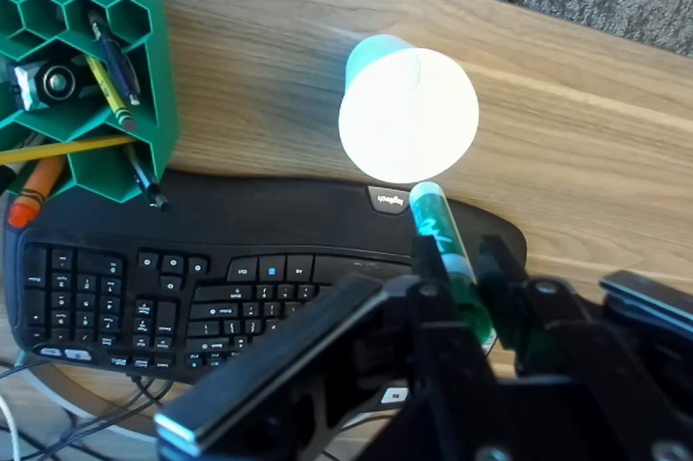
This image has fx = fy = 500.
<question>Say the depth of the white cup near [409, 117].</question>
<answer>306 mm</answer>
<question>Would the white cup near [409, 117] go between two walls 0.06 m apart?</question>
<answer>no</answer>
